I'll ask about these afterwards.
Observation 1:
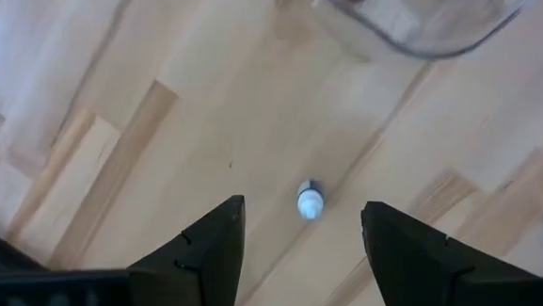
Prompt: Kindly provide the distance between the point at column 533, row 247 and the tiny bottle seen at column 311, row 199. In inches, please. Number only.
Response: 7.2

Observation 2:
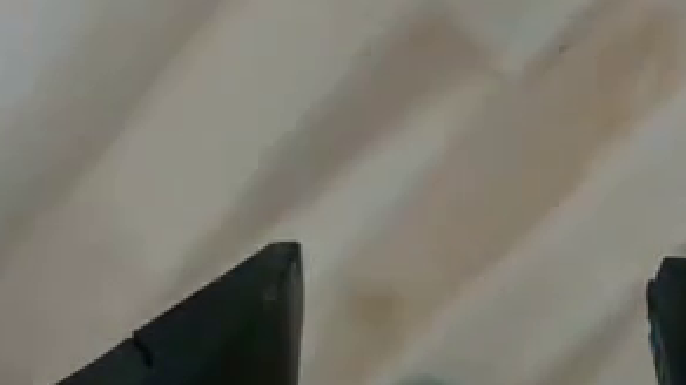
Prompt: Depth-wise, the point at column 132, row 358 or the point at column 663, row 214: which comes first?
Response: point at column 132, row 358

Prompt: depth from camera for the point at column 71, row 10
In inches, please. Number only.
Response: 10.9

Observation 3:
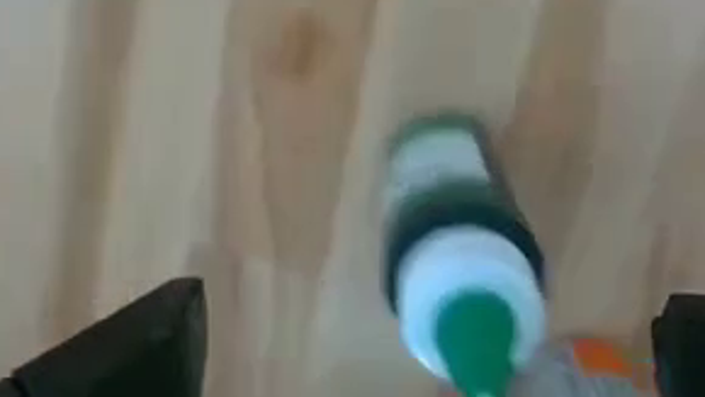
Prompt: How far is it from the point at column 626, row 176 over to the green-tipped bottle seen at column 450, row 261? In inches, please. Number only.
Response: 4.3

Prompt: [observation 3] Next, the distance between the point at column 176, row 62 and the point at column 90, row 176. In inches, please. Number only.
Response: 1.8

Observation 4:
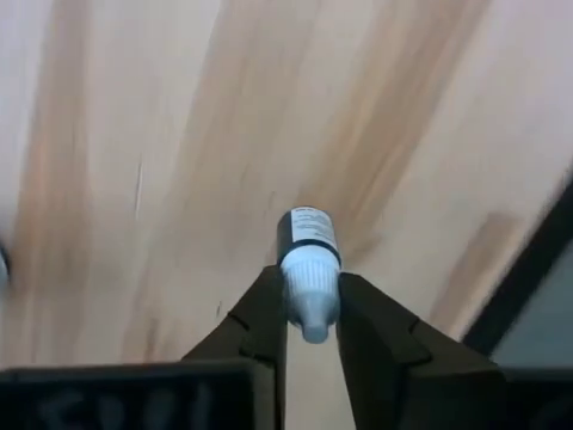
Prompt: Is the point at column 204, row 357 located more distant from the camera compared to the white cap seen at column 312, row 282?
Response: no

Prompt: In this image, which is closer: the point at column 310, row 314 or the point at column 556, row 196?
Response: point at column 310, row 314

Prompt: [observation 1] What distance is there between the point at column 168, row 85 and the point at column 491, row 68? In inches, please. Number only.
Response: 9.3

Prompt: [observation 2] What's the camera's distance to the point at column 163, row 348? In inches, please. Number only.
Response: 2.9

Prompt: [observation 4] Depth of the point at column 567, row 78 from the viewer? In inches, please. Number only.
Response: 5.3

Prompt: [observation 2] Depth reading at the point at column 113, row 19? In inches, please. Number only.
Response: 10.9

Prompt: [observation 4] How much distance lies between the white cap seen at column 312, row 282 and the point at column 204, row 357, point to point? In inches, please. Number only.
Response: 1.6

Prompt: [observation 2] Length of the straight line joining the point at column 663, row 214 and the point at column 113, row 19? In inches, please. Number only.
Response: 8.2

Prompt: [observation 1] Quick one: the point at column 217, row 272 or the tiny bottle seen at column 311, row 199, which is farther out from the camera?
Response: tiny bottle seen at column 311, row 199

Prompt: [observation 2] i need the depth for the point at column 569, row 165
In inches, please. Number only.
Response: 10.4

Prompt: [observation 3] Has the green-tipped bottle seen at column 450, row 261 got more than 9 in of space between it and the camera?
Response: no

